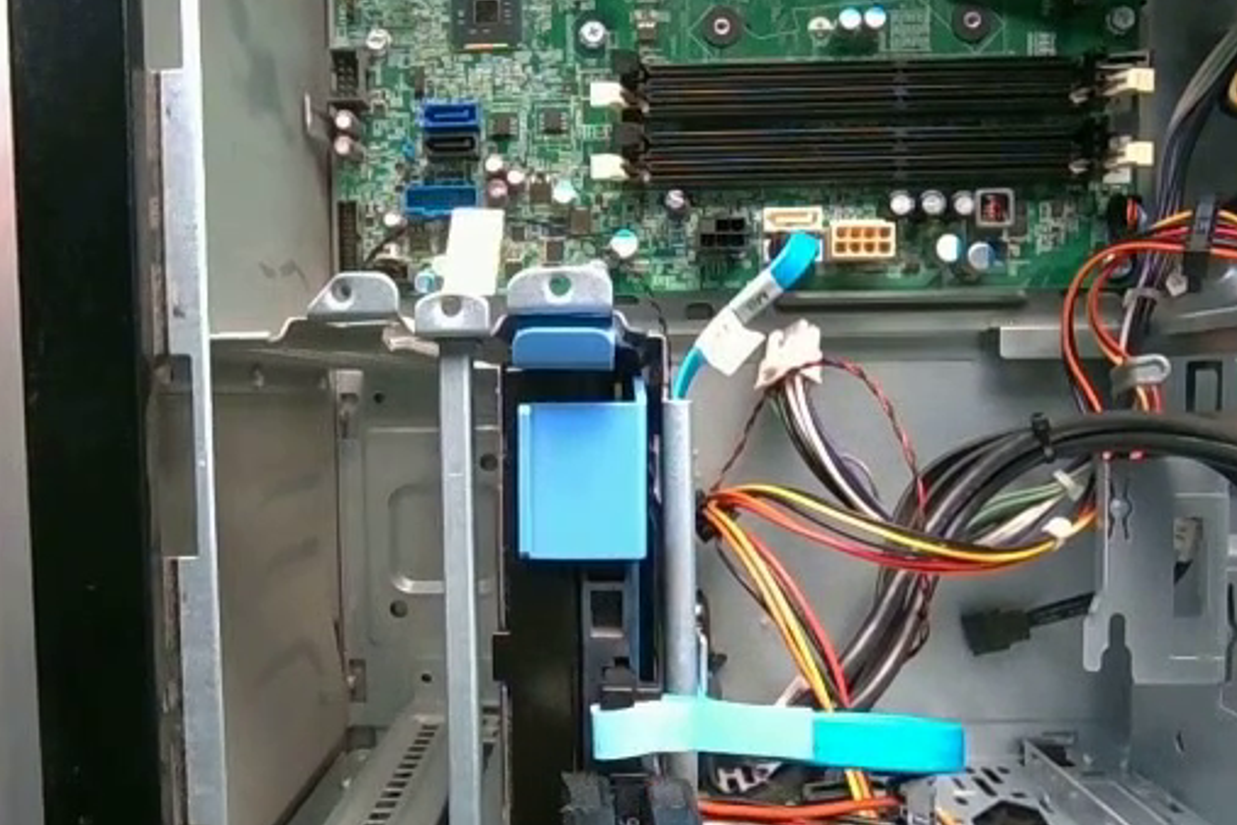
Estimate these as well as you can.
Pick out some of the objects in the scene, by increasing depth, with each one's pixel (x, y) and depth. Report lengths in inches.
1. black RAM slot: [979, 89], 11.2 in
2. black RAM slot: [869, 154], 11.3 in

